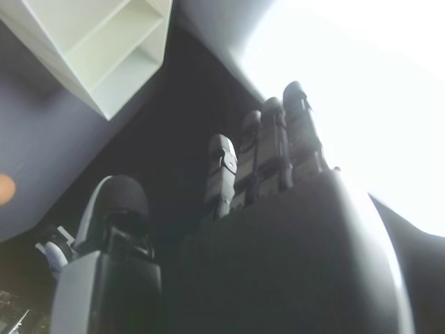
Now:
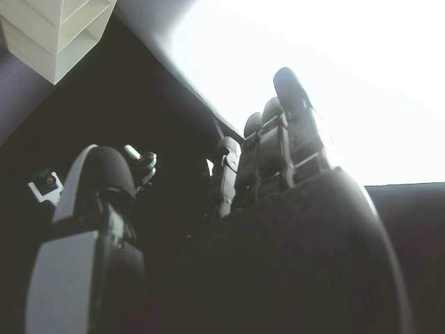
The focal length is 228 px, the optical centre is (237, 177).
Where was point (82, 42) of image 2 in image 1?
[139, 65]
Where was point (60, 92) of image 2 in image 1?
[142, 113]
